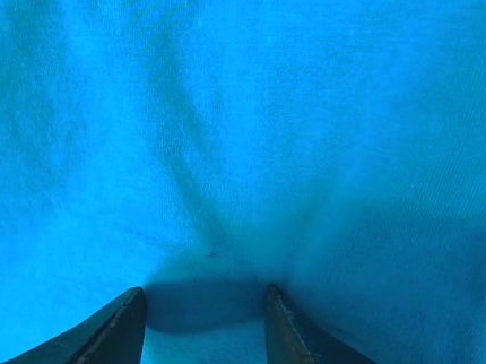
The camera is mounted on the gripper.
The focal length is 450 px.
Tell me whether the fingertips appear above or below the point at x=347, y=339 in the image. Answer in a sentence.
The fingertips appear above the point at x=347, y=339 in the image.
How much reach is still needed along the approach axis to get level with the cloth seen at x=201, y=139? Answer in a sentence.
In the pointing direction, the distance still to close between the jaws and the cloth seen at x=201, y=139 is 0.029 m.
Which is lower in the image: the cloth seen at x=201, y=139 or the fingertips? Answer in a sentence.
In the image, the fingertips appear lower than the cloth seen at x=201, y=139.
